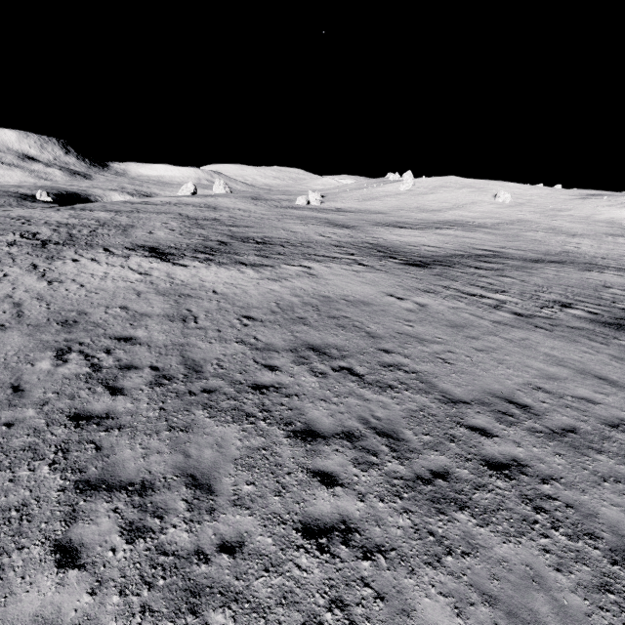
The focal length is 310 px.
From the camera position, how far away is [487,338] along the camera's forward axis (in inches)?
496

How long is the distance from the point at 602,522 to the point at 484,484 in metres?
1.88

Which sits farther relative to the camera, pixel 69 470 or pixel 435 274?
pixel 435 274

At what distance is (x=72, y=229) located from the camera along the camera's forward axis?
2931cm

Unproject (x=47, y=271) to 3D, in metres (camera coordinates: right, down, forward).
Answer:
(-14.54, -2.22, 17.14)

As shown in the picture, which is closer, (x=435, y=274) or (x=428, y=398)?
(x=428, y=398)

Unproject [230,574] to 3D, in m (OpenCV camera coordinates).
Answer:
(-1.17, 3.75, 4.46)

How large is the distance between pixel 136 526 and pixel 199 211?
178 ft

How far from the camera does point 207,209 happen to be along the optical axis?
55750mm

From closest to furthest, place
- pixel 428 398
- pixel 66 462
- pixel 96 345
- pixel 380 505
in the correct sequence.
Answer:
pixel 380 505
pixel 66 462
pixel 428 398
pixel 96 345

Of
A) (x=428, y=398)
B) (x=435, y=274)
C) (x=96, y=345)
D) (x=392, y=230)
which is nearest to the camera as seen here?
(x=428, y=398)

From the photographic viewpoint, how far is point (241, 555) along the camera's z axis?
185 inches

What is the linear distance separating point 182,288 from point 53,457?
10815 millimetres

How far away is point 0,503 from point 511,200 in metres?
82.8

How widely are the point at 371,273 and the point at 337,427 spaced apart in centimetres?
1528

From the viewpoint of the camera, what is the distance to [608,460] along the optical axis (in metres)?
6.91

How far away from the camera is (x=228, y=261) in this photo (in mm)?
22125

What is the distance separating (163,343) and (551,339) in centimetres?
1507

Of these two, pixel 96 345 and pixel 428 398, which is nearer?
pixel 428 398

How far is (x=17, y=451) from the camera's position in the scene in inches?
243

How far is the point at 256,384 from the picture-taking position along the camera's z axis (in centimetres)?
874

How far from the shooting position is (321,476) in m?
6.09

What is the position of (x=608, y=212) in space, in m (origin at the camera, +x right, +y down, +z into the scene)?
(53.71, -18.14, 56.62)
